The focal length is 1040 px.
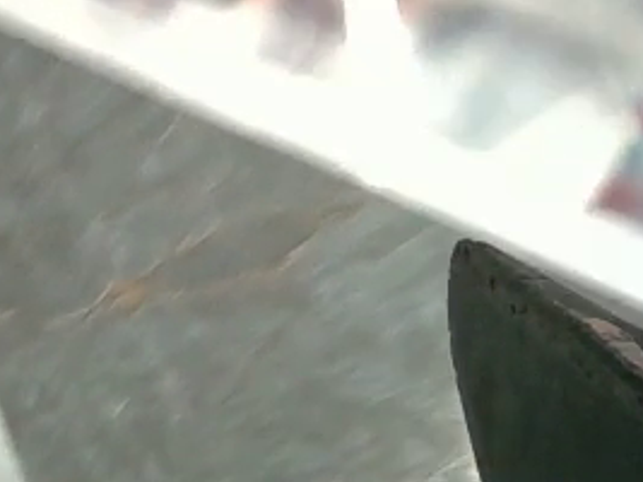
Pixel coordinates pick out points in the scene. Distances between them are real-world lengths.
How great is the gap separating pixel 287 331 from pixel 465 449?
5.6cm

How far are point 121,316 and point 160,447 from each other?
4.6 cm

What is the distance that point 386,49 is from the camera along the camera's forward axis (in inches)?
9.11

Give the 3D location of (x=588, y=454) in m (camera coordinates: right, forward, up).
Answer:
(0.025, 0.107, -0.020)

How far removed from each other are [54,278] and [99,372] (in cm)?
3.3

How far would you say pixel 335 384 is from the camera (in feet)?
0.936

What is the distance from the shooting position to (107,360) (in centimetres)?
29.3

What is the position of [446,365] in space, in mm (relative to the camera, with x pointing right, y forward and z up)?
(30, 276, -30)

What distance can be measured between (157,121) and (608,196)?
0.342ft

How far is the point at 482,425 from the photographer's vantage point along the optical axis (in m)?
0.139

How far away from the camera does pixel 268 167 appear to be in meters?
0.252

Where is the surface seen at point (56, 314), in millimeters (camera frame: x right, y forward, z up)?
(-74, 288, -21)

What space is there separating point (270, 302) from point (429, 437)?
5.6 cm

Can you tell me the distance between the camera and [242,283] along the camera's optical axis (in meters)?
0.272

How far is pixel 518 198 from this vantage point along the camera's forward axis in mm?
247

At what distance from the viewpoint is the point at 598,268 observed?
0.834ft

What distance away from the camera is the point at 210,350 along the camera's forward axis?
28.6 cm
